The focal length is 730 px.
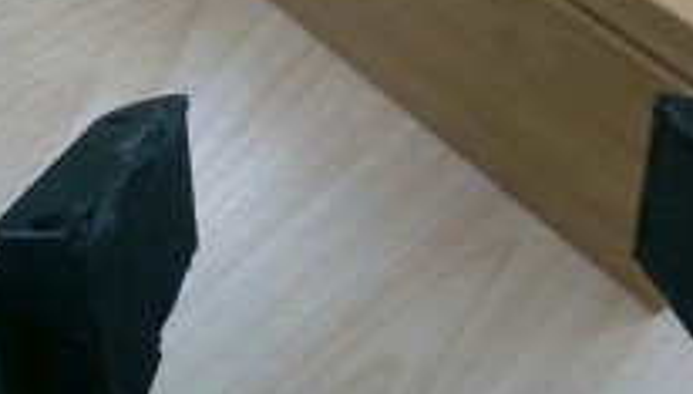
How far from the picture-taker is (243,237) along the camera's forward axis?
0.20 meters

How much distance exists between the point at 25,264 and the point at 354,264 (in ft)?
0.43

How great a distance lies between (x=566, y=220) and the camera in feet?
0.65

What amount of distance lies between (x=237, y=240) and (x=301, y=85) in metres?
0.06

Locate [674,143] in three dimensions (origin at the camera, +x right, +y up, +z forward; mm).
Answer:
(44, 7, 96)

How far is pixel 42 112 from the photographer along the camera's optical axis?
0.725 ft

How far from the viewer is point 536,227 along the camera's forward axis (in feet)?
0.68

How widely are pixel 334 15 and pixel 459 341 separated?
0.10 metres

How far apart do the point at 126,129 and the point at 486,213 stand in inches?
5.25

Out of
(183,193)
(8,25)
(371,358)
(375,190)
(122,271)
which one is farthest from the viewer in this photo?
(8,25)

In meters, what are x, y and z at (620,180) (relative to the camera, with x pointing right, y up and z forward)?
(0.066, 0.004, 0.172)

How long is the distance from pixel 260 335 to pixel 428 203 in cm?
6.0

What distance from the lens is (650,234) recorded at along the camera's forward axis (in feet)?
0.34

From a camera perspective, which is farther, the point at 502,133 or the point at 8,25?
the point at 8,25

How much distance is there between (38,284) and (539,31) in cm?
12.3

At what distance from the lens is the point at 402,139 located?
221 mm

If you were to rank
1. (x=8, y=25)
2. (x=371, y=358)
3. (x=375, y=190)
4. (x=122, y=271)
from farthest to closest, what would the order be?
(x=8, y=25) → (x=375, y=190) → (x=371, y=358) → (x=122, y=271)

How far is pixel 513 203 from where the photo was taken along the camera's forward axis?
0.21 metres

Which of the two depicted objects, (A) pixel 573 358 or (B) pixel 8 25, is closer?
(A) pixel 573 358

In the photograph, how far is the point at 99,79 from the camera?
0.23 m

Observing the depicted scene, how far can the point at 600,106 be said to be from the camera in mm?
162

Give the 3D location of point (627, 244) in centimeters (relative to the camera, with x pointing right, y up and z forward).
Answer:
(7.2, -1.2, 18.6)

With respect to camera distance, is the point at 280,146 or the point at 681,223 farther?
the point at 280,146
